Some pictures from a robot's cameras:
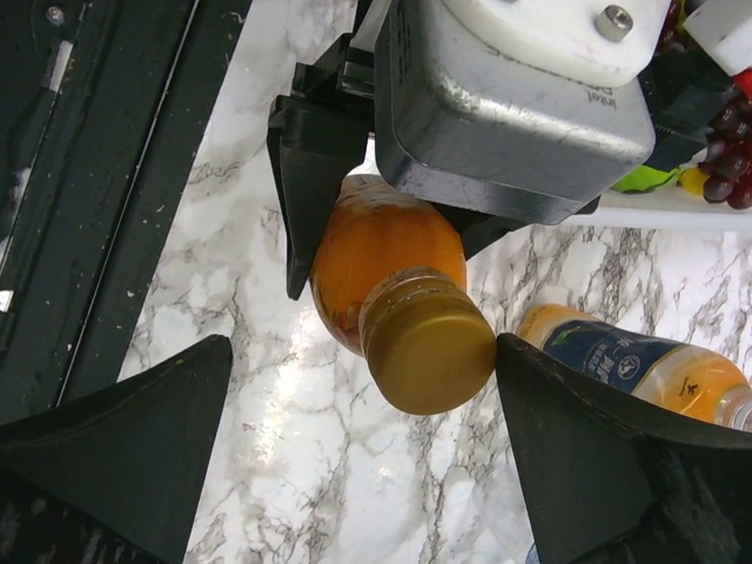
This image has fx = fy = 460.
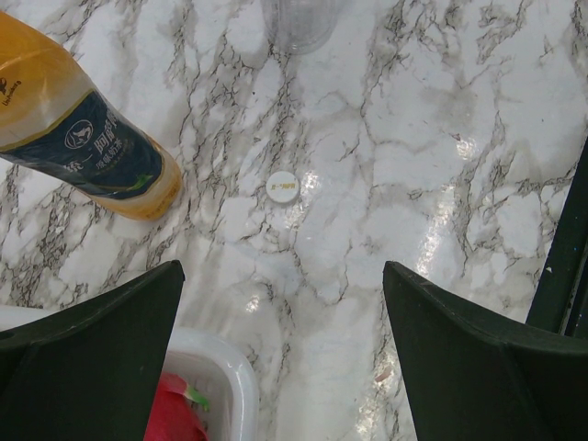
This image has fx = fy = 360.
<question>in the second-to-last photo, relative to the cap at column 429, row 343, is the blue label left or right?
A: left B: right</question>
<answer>B</answer>
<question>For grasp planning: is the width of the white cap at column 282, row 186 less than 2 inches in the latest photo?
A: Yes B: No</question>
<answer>A</answer>
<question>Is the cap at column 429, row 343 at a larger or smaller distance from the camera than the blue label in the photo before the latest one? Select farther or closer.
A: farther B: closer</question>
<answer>B</answer>
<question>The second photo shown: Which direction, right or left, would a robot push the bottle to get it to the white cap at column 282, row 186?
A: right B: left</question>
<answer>A</answer>
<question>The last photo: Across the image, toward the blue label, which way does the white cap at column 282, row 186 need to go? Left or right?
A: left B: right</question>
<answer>A</answer>
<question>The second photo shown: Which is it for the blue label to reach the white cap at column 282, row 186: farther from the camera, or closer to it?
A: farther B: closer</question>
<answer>A</answer>
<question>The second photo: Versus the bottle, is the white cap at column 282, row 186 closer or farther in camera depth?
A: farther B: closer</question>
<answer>A</answer>
